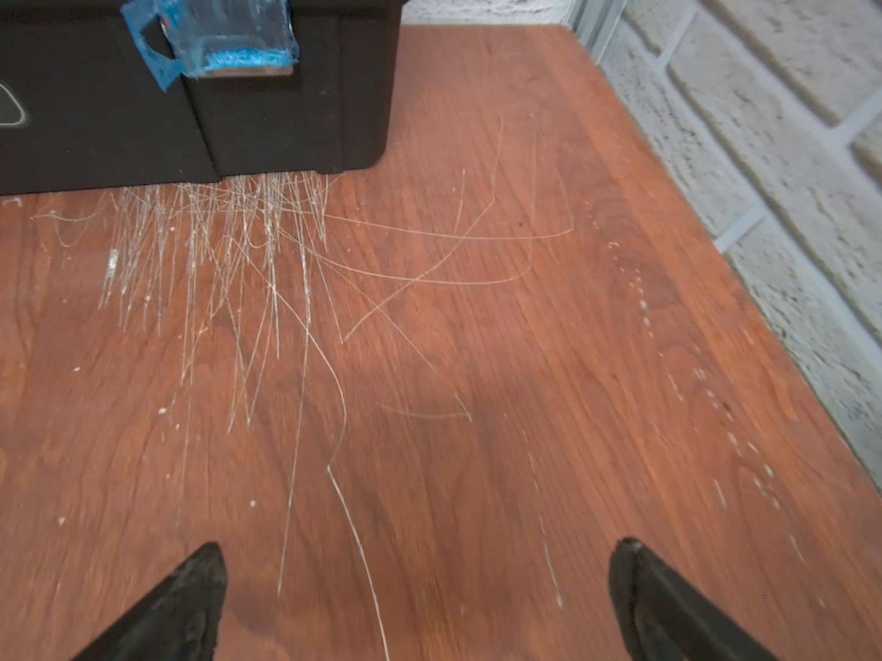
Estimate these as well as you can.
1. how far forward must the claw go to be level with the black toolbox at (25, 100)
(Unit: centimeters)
11.9cm.
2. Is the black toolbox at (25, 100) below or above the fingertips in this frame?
Above.
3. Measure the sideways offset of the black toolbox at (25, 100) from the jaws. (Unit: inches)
Left: 6.5in.
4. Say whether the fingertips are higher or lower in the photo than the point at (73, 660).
Higher.
